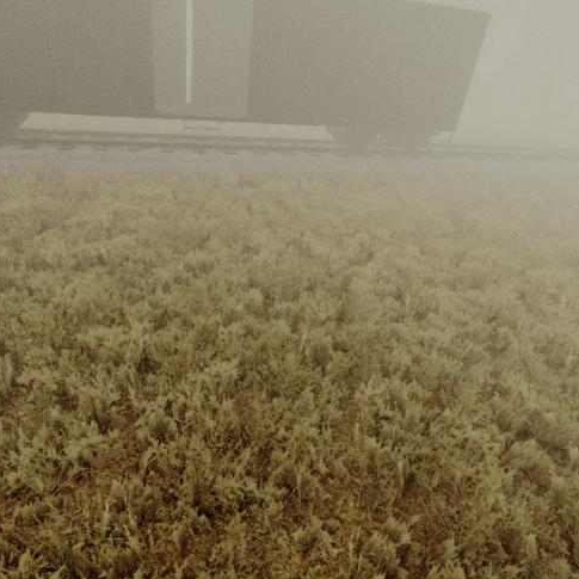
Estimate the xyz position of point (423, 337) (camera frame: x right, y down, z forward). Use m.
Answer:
(1.82, 0.63, 5.58)

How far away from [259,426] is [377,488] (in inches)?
46.9

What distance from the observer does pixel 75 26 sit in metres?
8.73

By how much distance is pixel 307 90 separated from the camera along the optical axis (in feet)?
38.0

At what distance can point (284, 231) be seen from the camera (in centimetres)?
821

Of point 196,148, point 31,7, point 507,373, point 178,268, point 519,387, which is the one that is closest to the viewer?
point 519,387

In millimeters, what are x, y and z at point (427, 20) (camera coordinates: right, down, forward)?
(4295, -8441, 11752)

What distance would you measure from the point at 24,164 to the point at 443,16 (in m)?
13.3

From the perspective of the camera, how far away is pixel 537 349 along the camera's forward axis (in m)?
5.98

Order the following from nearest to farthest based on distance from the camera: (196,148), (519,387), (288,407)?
(288,407)
(519,387)
(196,148)

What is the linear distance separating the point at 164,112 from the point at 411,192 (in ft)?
25.7

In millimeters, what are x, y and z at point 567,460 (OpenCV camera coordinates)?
(2901, 1769, 4517)

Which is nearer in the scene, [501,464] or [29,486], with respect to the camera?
[29,486]

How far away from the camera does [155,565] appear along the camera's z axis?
10.1 feet

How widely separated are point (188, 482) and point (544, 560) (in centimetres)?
290

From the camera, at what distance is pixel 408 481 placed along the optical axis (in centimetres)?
404

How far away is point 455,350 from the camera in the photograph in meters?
5.71

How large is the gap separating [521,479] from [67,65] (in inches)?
484

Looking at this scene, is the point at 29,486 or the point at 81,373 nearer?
the point at 29,486

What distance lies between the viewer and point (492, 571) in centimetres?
352

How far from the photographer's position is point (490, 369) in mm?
5646
